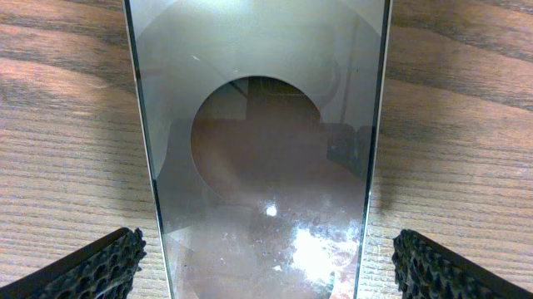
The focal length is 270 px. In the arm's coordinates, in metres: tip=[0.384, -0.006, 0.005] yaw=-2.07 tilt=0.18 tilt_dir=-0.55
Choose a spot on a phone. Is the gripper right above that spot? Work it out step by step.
Phone: at (262, 166)
Spot straight below the gripper: (265, 233)
Error right in the picture ≈ -0.001 m
Error up in the picture ≈ 0.027 m
Picture right, in the arm's axes = (cos(yaw), sin(yaw)) = (cos(-2.07), sin(-2.07)) = (-0.479, -0.878)
Picture up, in the arm's axes = (-sin(yaw), cos(yaw)) = (0.878, -0.479)
Move = error right · picture right + error up · picture up = -0.001 · (-0.479, -0.878) + 0.027 · (0.878, -0.479) = (0.024, -0.012) m
Goal = tip + move = (0.384, -0.006) + (0.024, -0.012) = (0.408, -0.018) m
Distance to move = √(0.024² + (-0.012)²) = 0.027 m
Lined up (within 0.02 m)? 0.027 ≥ 0.02, so no
